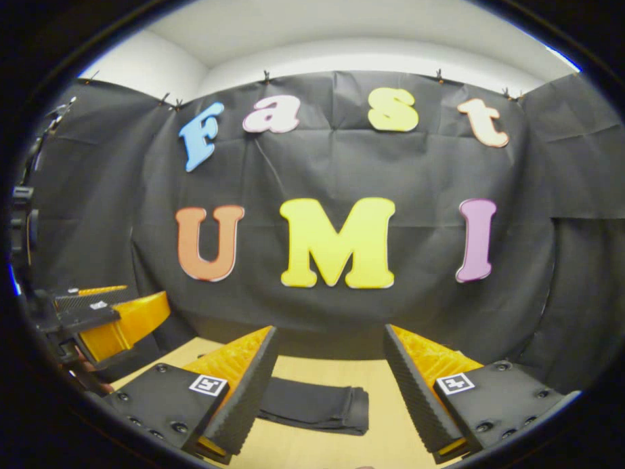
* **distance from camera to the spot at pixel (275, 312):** 75 cm
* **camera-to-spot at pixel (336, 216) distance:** 74 cm
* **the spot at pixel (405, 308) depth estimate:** 66 cm
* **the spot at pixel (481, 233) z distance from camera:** 62 cm
